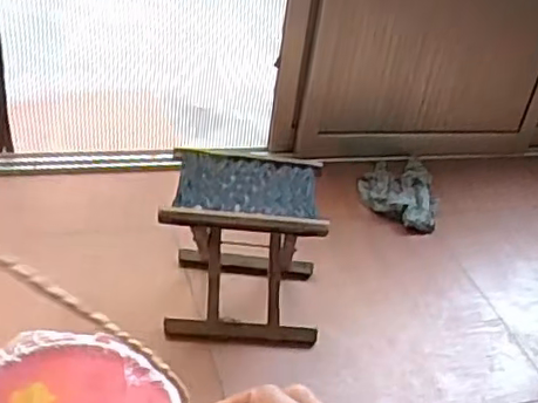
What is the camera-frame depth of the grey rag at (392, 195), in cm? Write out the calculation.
Edge pixels: (359, 195), (434, 195)
Actual span across the line of sight ≈ 18.2 cm
Span in pixels = 434 − 359 = 75 px
Focal length ≈ 710 px
Depth = focal length × actual span / span in pixels = 710 × 18.2 / 75 = 172.3 cm
